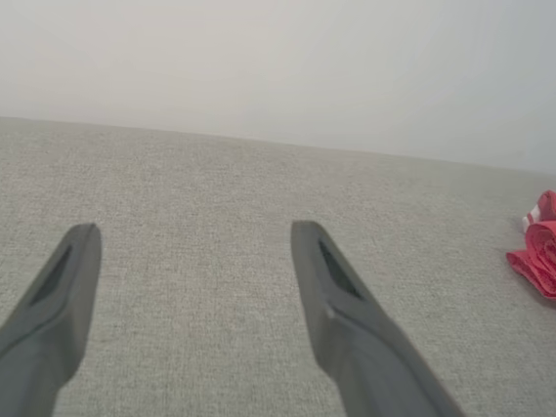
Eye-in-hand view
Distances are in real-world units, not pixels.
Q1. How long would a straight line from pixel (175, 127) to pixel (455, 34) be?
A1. 0.414 meters.

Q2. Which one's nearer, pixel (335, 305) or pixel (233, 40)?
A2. Pixel (335, 305).

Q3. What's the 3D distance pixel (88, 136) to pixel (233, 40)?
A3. 0.275 meters.

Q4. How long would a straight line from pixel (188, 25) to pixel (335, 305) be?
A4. 0.607 meters.

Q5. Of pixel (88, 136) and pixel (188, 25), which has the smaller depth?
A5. Pixel (88, 136).

